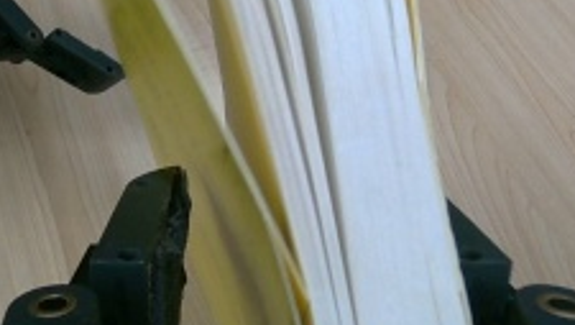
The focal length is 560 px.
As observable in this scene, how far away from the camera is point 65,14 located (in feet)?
1.167

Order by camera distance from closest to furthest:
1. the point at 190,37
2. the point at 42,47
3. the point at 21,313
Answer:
the point at 21,313 → the point at 42,47 → the point at 190,37

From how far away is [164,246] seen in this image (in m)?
0.083

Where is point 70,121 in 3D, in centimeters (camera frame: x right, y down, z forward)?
(-12.9, -2.4, 31.8)

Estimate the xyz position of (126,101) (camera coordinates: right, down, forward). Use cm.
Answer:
(-9.7, -3.7, 32.7)

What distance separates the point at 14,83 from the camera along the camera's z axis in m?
0.327

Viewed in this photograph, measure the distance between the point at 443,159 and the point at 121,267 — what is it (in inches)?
10.94

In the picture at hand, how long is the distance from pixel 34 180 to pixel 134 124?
0.213ft

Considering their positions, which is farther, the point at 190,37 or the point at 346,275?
the point at 190,37

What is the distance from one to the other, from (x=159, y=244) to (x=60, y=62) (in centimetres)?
18.6

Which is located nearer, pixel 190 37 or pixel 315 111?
pixel 315 111

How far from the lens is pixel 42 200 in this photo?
0.294 m

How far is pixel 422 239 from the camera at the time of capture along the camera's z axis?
71 mm

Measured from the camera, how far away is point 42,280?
0.898 ft

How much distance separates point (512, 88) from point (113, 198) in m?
0.246

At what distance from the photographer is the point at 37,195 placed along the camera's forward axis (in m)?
0.295

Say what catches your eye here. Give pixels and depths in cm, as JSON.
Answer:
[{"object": "book", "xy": [341, 126], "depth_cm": 7.4}]

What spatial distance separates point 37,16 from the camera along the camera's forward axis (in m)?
0.353
